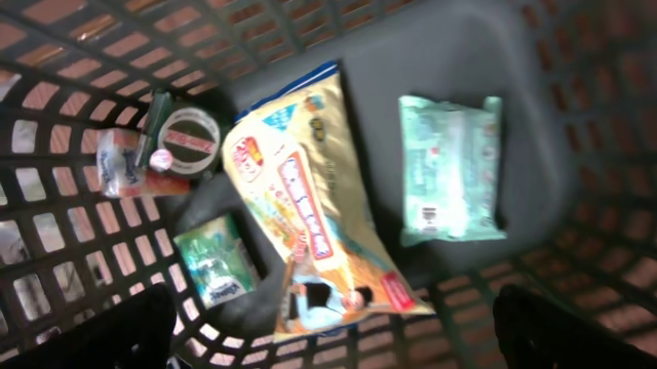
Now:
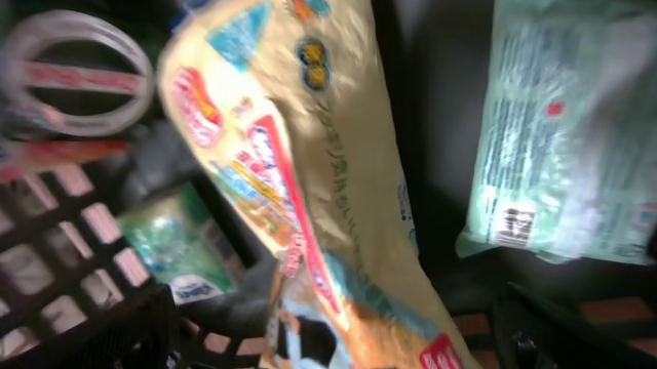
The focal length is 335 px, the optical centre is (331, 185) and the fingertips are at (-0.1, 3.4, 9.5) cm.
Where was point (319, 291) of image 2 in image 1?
[318, 261]
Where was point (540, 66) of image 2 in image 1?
[423, 131]
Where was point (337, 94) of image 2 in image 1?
[328, 144]
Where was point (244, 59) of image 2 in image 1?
[283, 127]
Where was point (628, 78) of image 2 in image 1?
[460, 134]
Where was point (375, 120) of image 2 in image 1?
[348, 159]
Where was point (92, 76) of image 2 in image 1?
[192, 140]
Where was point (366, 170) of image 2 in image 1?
[345, 183]
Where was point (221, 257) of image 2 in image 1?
[247, 264]
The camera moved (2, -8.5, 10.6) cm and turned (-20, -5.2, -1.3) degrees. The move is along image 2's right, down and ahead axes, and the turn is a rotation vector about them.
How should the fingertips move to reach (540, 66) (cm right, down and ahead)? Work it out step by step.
In image 1: (423, 131)
Lens distortion: small
Without the rotation = (423, 131) rotated by (20, 5.2, 1.3) degrees = (475, -3)
Parallax in y = -3 - 66 = -69 px
Pixels from centre = -3 - 185 = -188 px
Depth = (focal length * move down - pixels from centre * move ahead) / parallax = (335 * (-8.5) - (-188) * 10.6) / (-69) = (-2847.5 - (-1992.8)) / (-69) = -854.7 / (-69) = 12.4 cm
Right of the camera = (x - centre x) * depth / focal length = (540 - 331) * 12.4 / 335 = 7.7 cm
Down from the camera = (y - centre y) * depth / focal length = (66 - 185) * 12.4 / 335 = -4.4 cm
Offset = (right, down, depth) - fingertips = (7.7, -4.4, 12.4) - (-0.1, 3.4, 9.5) = (7.8, -7.8, 2.9) cm
If I closed now, would that point be between the fingertips? no
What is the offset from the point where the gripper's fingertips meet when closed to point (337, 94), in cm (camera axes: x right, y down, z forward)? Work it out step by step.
In image 1: (328, 144)
Lens distortion: small
Without the rotation = (328, 144) rotated by (20, 5.2, 1.3) degrees = (363, 14)
Parallax in y = 14 - 94 = -80 px
Pixels from centre = 14 - 185 = -171 px
Depth = (focal length * move down - pixels from centre * move ahead) / parallax = (335 * (-8.5) - (-171) * 10.6) / (-80) = (-2847.5 - (-1812.6)) / (-80) = -1034.9 / (-80) = 12.9 cm
Right of the camera = (x - centre x) * depth / focal length = (337 - 331) * 12.9 / 335 = 0.2 cm
Down from the camera = (y - centre y) * depth / focal length = (94 - 185) * 12.9 / 335 = -3.5 cm
Offset = (right, down, depth) - fingertips = (0.2, -3.5, 12.9) - (-0.1, 3.4, 9.5) = (0.3, -6.9, 3.4) cm
If I closed now, would that point be between the fingertips? no
